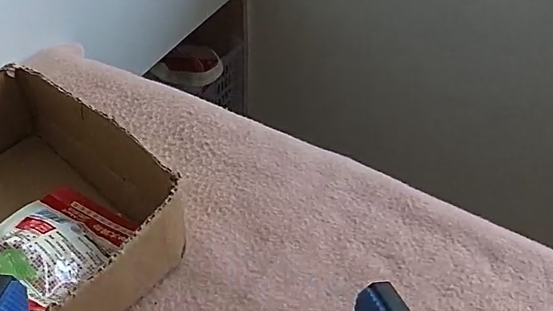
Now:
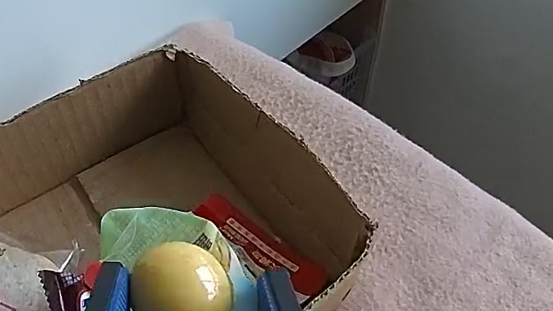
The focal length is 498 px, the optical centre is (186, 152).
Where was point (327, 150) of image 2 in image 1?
[162, 135]
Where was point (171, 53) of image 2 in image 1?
[10, 71]
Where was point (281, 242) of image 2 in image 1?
[122, 215]
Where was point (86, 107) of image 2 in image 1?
out of view
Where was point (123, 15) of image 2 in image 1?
out of view
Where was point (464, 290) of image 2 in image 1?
[300, 233]
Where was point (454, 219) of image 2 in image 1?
[285, 174]
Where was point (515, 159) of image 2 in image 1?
[399, 134]
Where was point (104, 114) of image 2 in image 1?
out of view
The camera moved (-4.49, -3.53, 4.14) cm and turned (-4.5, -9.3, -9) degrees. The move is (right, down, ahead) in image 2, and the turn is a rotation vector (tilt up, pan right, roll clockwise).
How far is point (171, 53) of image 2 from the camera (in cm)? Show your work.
In image 1: (10, 71)
Lens distortion: too large to triangulate
Depth by eye ≈ 28.4 cm
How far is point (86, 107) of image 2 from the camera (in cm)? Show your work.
In image 1: out of view, so can't triangulate
Depth by eye ≈ 27.8 cm
